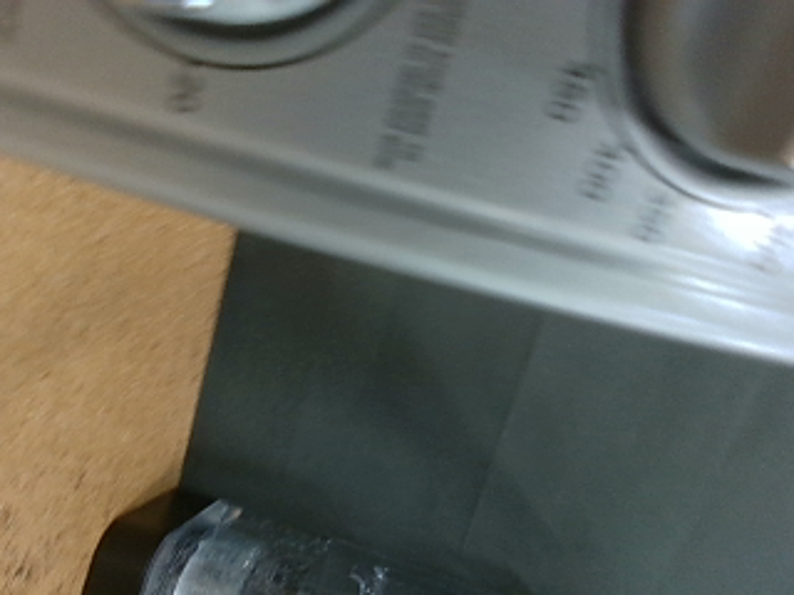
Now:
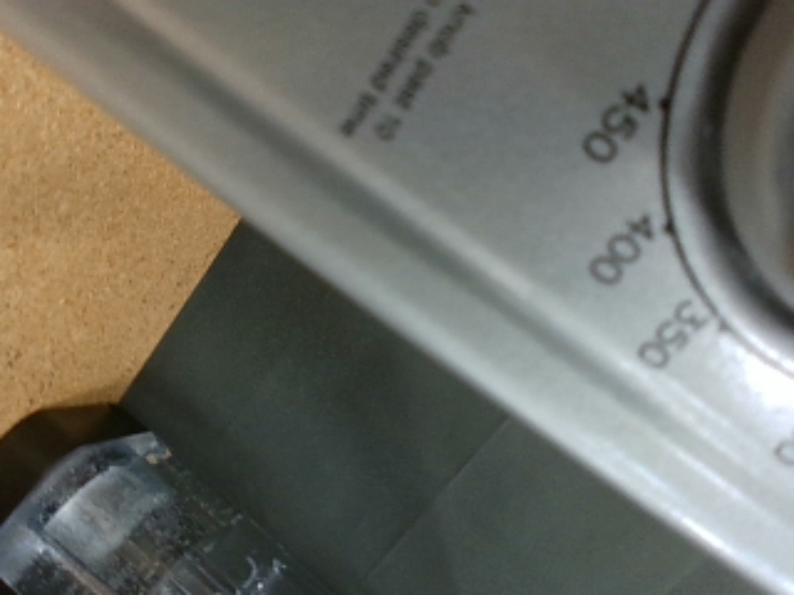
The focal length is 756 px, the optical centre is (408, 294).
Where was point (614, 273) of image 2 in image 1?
[602, 191]
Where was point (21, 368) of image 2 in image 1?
[87, 487]
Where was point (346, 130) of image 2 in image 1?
[383, 166]
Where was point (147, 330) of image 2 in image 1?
[181, 409]
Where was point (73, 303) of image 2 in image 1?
[111, 409]
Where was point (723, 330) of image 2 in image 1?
[688, 199]
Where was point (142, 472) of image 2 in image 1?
[228, 536]
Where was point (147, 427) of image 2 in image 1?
[214, 497]
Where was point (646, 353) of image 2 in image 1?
[640, 234]
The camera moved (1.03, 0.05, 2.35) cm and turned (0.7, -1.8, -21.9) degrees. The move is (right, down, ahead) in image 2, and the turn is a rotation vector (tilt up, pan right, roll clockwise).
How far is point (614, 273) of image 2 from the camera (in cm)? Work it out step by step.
Same point in image 1: (602, 191)
Lens distortion: small
With the camera's turn undone = (602, 191) rotated by (-0.7, 1.8, 21.9) degrees = (650, 284)
Shift in x = 650 − 614 = 36 px
Pixels from centre = 650 − 408 = 242 px
Depth = (focal length × move right − pixels from centre × move ahead) / shift = (756 × 1.03 − 242 × 2.35) / 36 = (778.68 − 568.7) / 36 = 209.98 / 36 = 5.8 cm
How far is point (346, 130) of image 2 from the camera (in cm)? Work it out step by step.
Same point in image 1: (383, 166)
Lens distortion: small
With the camera's turn undone = (383, 166) rotated by (-0.7, 1.8, 21.9) degrees = (454, 180)
Shift in x = 454 − 346 = 108 px
Pixels from centre = 454 − 408 = 46 px
Depth = (focal length × move right − pixels from centre × move ahead) / shift = (756 × 1.03 − 46 × 2.35) / 108 = (778.68 − 108.1) / 108 = 670.58 / 108 = 6.2 cm
